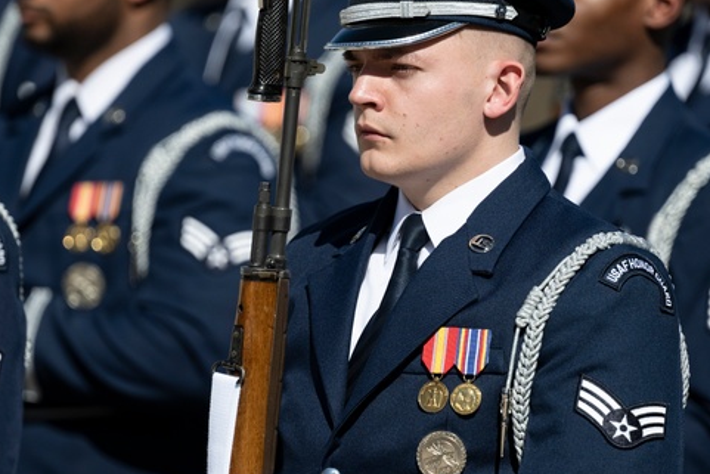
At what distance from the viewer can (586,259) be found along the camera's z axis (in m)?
9.63

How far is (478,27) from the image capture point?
9.98m

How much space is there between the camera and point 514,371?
31.1 ft

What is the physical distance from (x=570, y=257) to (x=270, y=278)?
59 cm

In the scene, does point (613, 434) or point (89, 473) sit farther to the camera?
point (89, 473)

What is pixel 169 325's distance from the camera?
13.8 metres

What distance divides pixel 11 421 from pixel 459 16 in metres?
1.62

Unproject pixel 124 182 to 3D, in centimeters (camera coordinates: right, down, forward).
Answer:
(-66, -16, 1435)

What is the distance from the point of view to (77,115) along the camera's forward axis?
15.0 m

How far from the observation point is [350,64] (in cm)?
1022

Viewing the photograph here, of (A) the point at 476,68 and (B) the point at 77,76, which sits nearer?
(A) the point at 476,68

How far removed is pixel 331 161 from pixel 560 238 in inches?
276

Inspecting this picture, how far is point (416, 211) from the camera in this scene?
10.1 metres

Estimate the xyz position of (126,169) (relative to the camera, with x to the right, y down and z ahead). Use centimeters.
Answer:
(-66, -19, 1441)

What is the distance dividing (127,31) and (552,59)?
7.21ft

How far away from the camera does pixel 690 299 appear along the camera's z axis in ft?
42.0

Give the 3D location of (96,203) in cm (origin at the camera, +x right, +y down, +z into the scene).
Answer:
(-74, -10, 1435)

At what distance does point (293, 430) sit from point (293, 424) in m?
0.01

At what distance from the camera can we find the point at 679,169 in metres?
13.2

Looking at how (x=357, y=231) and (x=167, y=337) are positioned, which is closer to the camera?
(x=357, y=231)

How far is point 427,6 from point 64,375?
13.5 feet
